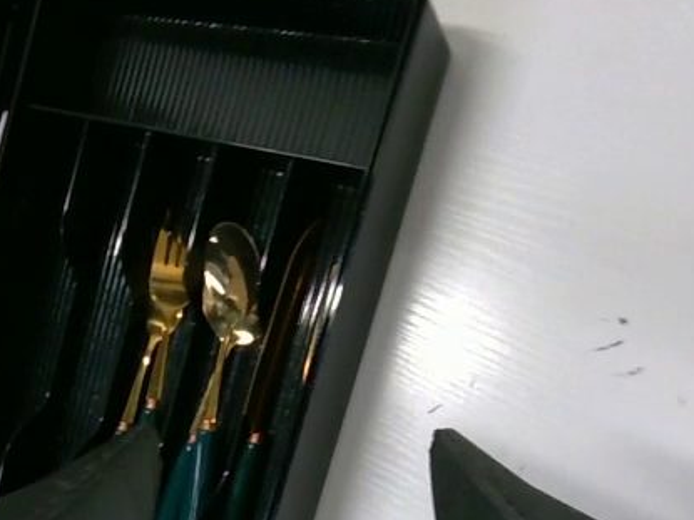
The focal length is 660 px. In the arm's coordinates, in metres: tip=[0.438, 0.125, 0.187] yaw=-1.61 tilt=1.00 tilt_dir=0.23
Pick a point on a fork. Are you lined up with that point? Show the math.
Fork: at (171, 253)
Where the gripper would land if it went straight down: (448, 425)
Error right in the image ≈ -0.136 m
Error up in the image ≈ 0.088 m
Image right, in the arm's axes = (cos(yaw), sin(yaw)) = (cos(-1.61), sin(-1.61)) = (-0.039, -0.999)
Image up, in the arm's axes = (-sin(yaw), cos(yaw)) = (0.999, -0.039)
Move = error right × image right + error up × image up = -0.136 × (-0.039, -0.999) + 0.088 × (0.999, -0.039) = (0.093, 0.132) m
New position = tip + move = (0.438, 0.125) + (0.093, 0.132) = (0.531, 0.257) m
Distance to move = √(0.093² + 0.132²) = 0.161 m
Lined up (within 0.02 m)? 0.161 ≥ 0.02, so no
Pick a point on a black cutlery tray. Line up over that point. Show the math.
Black cutlery tray: at (104, 102)
Where the gripper would land if it went straight down: (448, 425)
Error right in the image ≈ -0.197 m
Error up in the image ≈ 0.187 m
Image right, in the arm's axes = (cos(yaw), sin(yaw)) = (cos(-1.61), sin(-1.61)) = (-0.039, -0.999)
Image up, in the arm's axes = (-sin(yaw), cos(yaw)) = (0.999, -0.039)
Move = error right × image right + error up × image up = -0.197 × (-0.039, -0.999) + 0.187 × (0.999, -0.039) = (0.194, 0.190) m
New position = tip + move = (0.438, 0.125) + (0.194, 0.190) = (0.632, 0.315) m
Distance to move = √(0.194² + 0.190²) = 0.272 m
Lined up already (within 0.02 m)? 0.272 ≥ 0.02, so no
